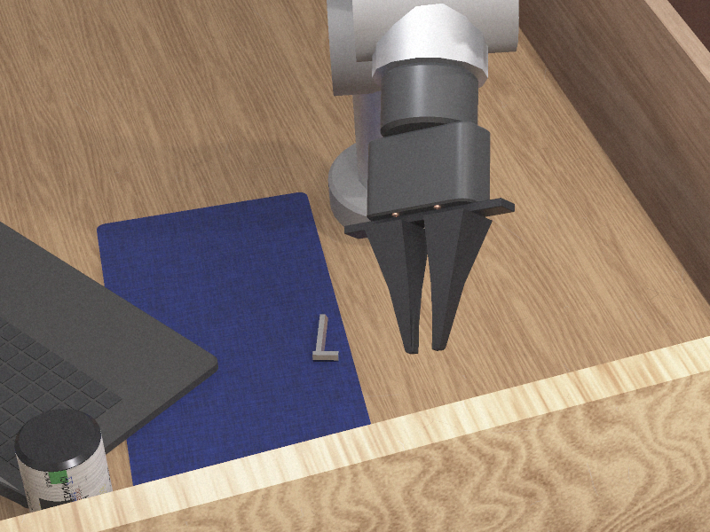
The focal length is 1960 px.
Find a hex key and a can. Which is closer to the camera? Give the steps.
Hex key: pixel (321, 341), depth ≈ 171.5 cm
Can: pixel (61, 458), depth ≈ 146.9 cm
Compare the depths: 146.9 < 171.5
Closer to the camera: can
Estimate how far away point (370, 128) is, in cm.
177.9
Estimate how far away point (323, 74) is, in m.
2.040
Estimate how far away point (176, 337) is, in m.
1.724
